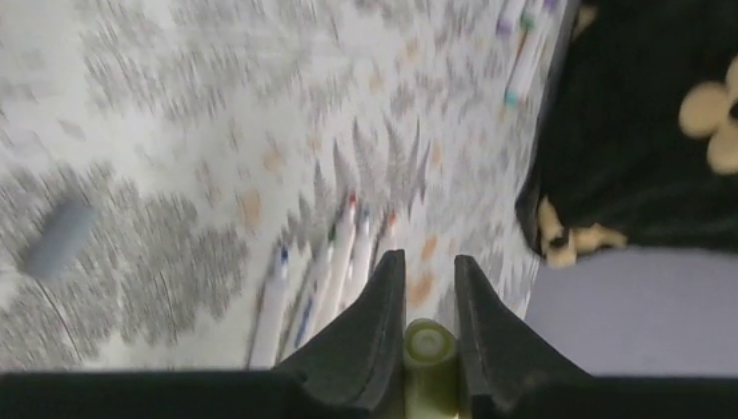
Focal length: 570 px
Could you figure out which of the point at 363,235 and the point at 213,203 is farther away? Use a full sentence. In terms of distance to the camera, between the point at 363,235 and the point at 213,203 the larger belongs to the point at 363,235.
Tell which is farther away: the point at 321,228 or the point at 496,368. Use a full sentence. For the point at 321,228 versus the point at 496,368, the deeper object is the point at 321,228.
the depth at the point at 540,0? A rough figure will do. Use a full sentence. Seen from the camera, the point at 540,0 lies at a depth of 489 mm.
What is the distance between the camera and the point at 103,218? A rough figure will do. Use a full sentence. The camera sees the point at 103,218 at a depth of 236 mm.
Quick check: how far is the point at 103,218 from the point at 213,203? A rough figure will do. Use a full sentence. The real-world distance between the point at 103,218 and the point at 213,203 is approximately 52 mm.
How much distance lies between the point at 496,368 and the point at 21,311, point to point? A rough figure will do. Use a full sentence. The point at 496,368 and the point at 21,311 sit about 204 mm from each other.
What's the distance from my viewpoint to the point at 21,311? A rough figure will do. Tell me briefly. The point at 21,311 is at a depth of 222 mm.
